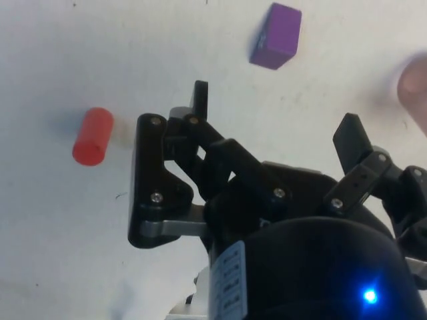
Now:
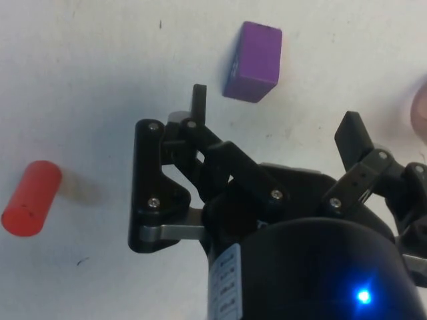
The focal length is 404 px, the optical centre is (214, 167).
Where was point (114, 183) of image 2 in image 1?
hidden
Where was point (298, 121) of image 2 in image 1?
[307, 88]
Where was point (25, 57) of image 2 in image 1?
[98, 19]
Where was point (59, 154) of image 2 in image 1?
[113, 102]
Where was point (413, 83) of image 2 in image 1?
[401, 62]
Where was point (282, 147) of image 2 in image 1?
[292, 109]
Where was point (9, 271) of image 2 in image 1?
[58, 200]
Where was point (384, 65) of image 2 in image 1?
[379, 45]
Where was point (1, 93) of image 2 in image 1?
[74, 47]
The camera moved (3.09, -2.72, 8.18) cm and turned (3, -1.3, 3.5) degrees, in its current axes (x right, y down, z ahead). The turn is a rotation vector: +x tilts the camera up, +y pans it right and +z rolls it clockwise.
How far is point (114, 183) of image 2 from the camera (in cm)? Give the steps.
Same point in image 1: hidden, so can't triangulate
Depth by eye ≈ 35.2 cm
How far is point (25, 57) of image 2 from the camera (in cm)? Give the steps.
Same point in image 1: (98, 19)
Lens distortion: small
With the camera's turn undone = (98, 19) rotated by (-3, 1.3, -3.5) degrees = (102, 50)
Disparity in x = 102 - 25 = 77 px
Pixels from centre = 102 - 214 = -112 px
Depth = (focal length · move right - pixels from centre · move ahead) / disparity = (404 · 3.09 - (-112) · 8.18) / 77 = (1248.36 - (-916.16)) / 77 = 2164.52 / 77 = 28.1 cm
